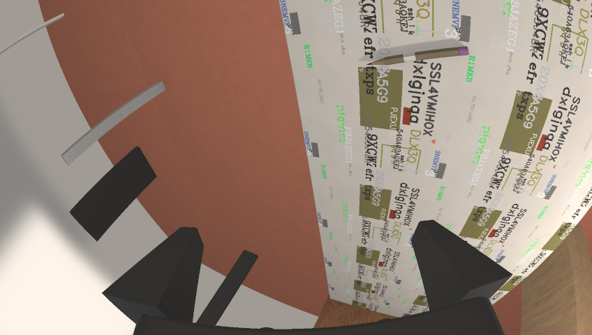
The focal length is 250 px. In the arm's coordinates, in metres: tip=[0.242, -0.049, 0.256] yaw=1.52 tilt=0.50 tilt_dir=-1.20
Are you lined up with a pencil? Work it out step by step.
Pencil: at (422, 56)
Going straight down, the gripper lands at: (386, 67)
Error right in the picture ≈ 0.040 m
Error up in the picture ≈ 0.029 m
Picture right, in the arm's axes = (cos(yaw), sin(yaw)) = (cos(1.52), sin(1.52)) = (0.051, 0.999)
Picture up, in the arm's axes = (-sin(yaw), cos(yaw)) = (-0.999, 0.051)
Move = error right × picture right + error up × picture up = 0.040 × (0.051, 0.999) + 0.029 × (-0.999, 0.051) = (-0.027, 0.041) m
Target = tip + move = (0.242, -0.049) + (-0.027, 0.041) = (0.215, -0.008) m
Distance to move = √((-0.027)² + 0.041²) = 0.049 m
Lined up (within 0.02 m)? 0.049 ≥ 0.02, so no
